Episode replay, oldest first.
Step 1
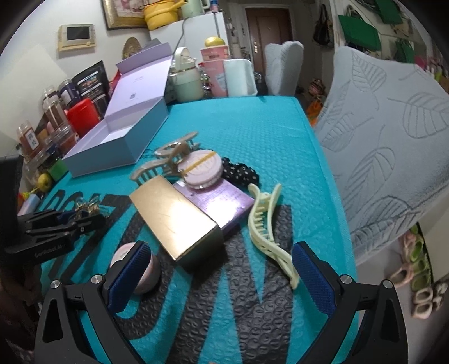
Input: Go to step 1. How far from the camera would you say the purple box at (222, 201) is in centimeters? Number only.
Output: 17.3
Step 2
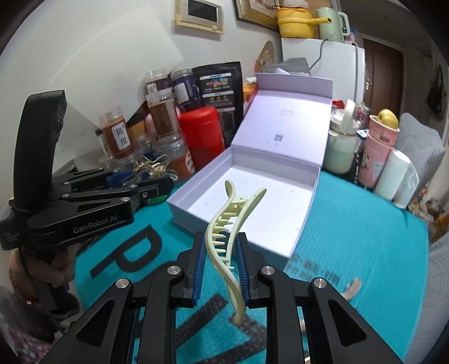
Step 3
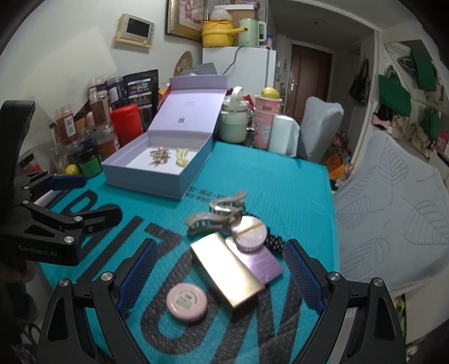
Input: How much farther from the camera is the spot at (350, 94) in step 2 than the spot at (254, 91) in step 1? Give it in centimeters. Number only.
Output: 24.0
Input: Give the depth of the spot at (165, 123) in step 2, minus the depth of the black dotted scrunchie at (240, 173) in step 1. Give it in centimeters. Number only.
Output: 14.8
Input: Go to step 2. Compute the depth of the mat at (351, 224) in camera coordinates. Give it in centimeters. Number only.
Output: 25.9
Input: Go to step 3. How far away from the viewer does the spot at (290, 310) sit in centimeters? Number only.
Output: 17.1
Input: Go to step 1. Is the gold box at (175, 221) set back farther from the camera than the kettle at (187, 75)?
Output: Nope.
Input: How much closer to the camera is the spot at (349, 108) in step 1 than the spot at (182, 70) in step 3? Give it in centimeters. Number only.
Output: 45.4
